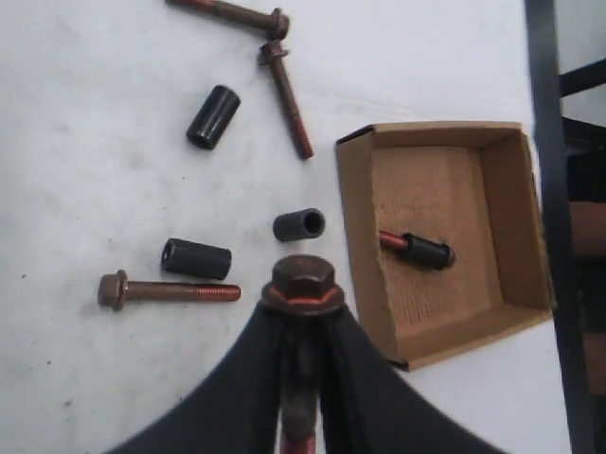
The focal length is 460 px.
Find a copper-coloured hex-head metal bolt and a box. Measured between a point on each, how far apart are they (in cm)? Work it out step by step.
Copper-coloured hex-head metal bolt: at (116, 290), depth ≈ 22.4 cm
Box: at (453, 183), depth ≈ 36.8 cm
Gap across the image ≈ 21.6 cm
Depth gap = 36.8 - 22.4 = 14.4 cm
Straight-line distance = sqrt(gap across the image^2 + depth gap^2) = sqrt(21.6^2 + 14.4^2) = 26.0 cm
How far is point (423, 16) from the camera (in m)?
0.372
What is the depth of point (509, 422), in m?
0.375
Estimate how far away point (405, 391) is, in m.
0.077
